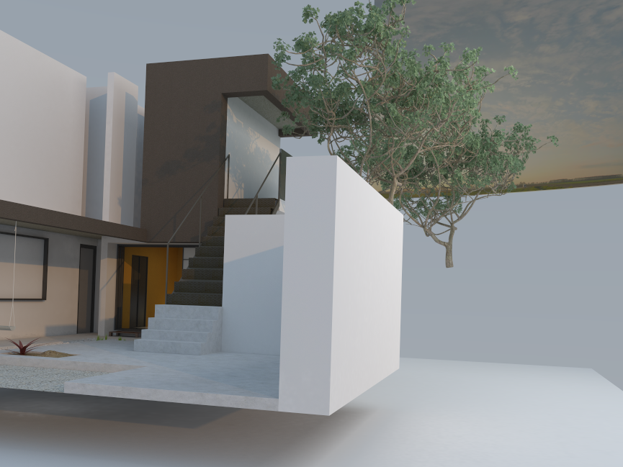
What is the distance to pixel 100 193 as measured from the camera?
15.0 metres

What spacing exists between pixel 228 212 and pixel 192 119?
6.95 ft

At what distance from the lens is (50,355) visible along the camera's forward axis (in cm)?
885

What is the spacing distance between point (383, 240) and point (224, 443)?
3190 mm

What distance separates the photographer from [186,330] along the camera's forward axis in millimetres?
10109

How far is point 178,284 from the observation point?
11.1m

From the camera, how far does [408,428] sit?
822cm

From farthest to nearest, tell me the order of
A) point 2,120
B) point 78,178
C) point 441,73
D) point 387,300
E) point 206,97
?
point 78,178
point 206,97
point 2,120
point 441,73
point 387,300

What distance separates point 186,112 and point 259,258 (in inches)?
180

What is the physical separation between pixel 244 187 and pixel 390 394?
5.79 m

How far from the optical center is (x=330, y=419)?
8.65m

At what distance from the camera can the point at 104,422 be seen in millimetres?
8055

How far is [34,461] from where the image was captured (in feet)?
20.0

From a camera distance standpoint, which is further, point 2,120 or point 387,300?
point 2,120

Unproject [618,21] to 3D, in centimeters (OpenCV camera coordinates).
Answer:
(966, -664, 2058)

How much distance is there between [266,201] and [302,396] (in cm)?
756

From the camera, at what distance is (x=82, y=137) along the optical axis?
14.5 m

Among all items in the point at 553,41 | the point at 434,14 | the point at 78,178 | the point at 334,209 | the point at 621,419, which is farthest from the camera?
the point at 434,14

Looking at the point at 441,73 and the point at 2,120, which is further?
the point at 2,120

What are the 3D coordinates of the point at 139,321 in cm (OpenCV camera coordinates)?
(-412, 210, 1511)

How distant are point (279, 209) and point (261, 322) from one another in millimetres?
3487

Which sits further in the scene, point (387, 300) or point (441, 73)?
point (441, 73)

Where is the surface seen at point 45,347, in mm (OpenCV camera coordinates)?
(-4280, 1826, 10105)
